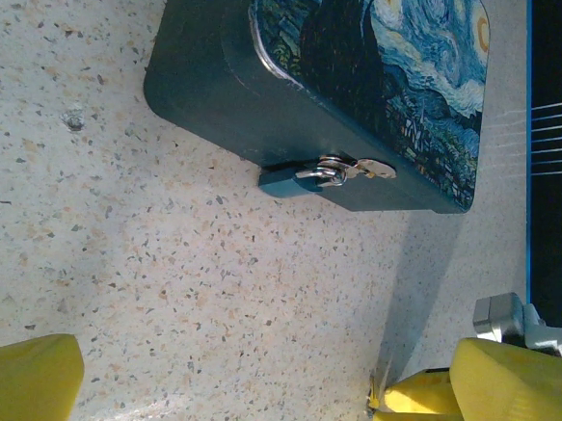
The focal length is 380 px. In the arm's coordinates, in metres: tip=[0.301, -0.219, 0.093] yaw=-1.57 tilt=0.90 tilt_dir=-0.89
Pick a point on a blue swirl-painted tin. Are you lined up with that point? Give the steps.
Blue swirl-painted tin: at (376, 55)
Where the gripper would land if it went straight down: (124, 307)
Gap right in the image ≈ 0.062 m
Gap up in the image ≈ 0.099 m
Image right, in the arm's axes = (cos(yaw), sin(yaw)) = (cos(-1.57), sin(-1.57)) = (0.001, -1.000)
Image up, in the arm's axes = (-sin(yaw), cos(yaw)) = (1.000, 0.001)
Move = gap right · image right + gap up · image up = 0.062 · (0.001, -1.000) + 0.099 · (1.000, 0.001) = (0.099, -0.062) m
Target = tip + move = (0.301, -0.219) + (0.099, -0.062) = (0.400, -0.281) m
Length of the move = √(0.099² + (-0.062)²) = 0.117 m
Lined up (within 0.02 m)? 0.117 ≥ 0.02, so no
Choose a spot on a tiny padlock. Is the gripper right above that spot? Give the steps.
Tiny padlock: at (313, 175)
Where the gripper would land if it went straight down: (124, 307)
Gap right in the image ≈ 0.074 m
Gap up in the image ≈ 0.058 m
Image right, in the arm's axes = (cos(yaw), sin(yaw)) = (cos(-1.57), sin(-1.57)) = (0.001, -1.000)
Image up, in the arm's axes = (-sin(yaw), cos(yaw)) = (1.000, 0.001)
Move = gap right · image right + gap up · image up = 0.074 · (0.001, -1.000) + 0.058 · (1.000, 0.001) = (0.058, -0.074) m
Target = tip + move = (0.301, -0.219) + (0.058, -0.074) = (0.359, -0.293) m
Length of the move = √(0.058² + (-0.074)²) = 0.094 m
Lined up (within 0.02 m)? 0.094 ≥ 0.02, so no
